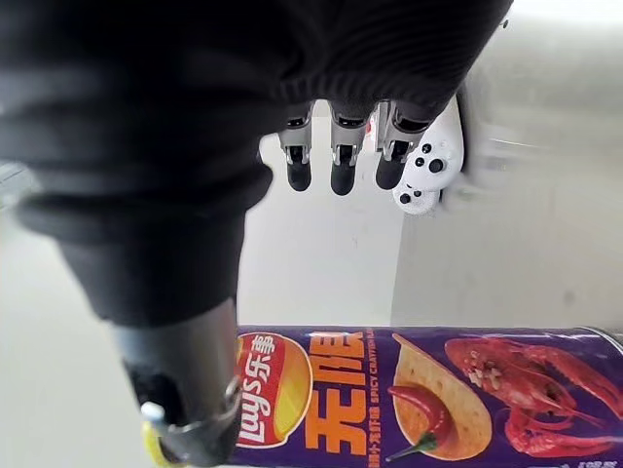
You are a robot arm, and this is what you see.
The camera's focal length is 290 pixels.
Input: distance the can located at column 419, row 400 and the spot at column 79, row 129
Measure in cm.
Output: 14.5 cm
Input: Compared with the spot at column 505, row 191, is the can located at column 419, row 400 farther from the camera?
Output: No
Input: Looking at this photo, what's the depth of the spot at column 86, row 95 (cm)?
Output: 4.1 cm
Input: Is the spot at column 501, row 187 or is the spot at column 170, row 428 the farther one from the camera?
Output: The spot at column 501, row 187
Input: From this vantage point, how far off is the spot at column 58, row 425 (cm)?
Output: 63.7 cm
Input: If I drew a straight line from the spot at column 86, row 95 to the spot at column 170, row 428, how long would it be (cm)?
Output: 7.9 cm
